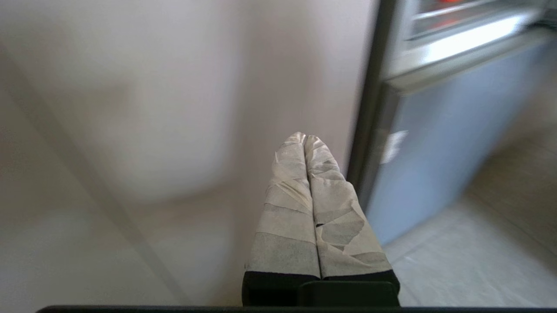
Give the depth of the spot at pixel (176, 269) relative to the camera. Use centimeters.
66.7cm
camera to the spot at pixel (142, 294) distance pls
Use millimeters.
659mm
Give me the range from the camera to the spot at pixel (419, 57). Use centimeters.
61.5cm
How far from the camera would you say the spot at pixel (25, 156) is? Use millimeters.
350mm
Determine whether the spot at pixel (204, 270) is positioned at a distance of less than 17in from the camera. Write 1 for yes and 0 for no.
0
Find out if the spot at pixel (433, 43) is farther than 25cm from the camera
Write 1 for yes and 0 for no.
1
